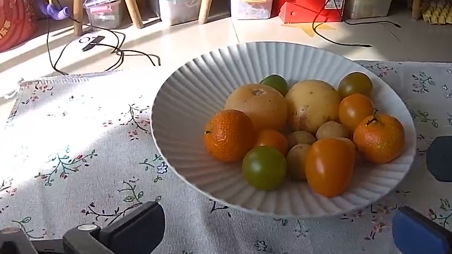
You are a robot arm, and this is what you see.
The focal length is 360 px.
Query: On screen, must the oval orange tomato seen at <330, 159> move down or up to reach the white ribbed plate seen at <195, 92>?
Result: up
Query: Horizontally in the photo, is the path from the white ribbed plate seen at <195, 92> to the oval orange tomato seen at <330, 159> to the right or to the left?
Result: right
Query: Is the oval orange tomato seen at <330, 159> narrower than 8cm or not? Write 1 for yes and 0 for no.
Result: 1
